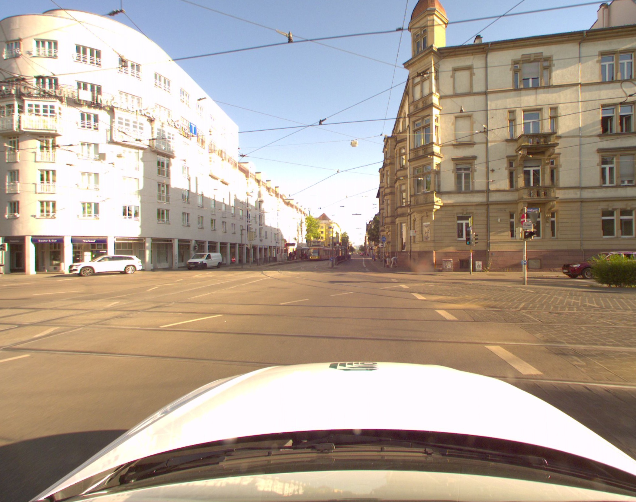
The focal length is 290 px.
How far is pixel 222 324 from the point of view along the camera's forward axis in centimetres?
661

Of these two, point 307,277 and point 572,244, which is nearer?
point 307,277

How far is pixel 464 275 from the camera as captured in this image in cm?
2022

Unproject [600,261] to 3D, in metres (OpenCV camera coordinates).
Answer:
(13.51, 0.48, 12.59)

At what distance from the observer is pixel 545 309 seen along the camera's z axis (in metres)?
7.10

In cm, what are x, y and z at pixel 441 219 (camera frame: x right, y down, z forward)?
(1008, -253, 2287)

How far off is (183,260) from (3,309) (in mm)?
33189

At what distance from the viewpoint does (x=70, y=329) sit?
6.67 metres

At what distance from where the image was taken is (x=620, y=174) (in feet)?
63.7

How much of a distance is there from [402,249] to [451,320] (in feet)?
80.7

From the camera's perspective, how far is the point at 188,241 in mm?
42587

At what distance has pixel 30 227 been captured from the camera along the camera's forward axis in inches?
1147

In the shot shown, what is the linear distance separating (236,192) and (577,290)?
47.6 m

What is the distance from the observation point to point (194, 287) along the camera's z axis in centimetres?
1410

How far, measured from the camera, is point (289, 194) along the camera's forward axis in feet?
62.2

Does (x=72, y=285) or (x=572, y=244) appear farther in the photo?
(x=572, y=244)

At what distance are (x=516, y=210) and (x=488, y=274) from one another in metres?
5.75

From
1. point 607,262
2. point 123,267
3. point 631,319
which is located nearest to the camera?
point 631,319

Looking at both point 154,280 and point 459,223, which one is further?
point 459,223

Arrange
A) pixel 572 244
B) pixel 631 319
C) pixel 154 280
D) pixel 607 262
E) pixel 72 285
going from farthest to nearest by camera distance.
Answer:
pixel 572 244, pixel 154 280, pixel 72 285, pixel 607 262, pixel 631 319

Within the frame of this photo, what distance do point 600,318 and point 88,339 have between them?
10.7m

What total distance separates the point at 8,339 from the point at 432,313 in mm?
8556

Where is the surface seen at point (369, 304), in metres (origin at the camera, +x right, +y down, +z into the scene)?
(1.57, 1.57, 8.59)
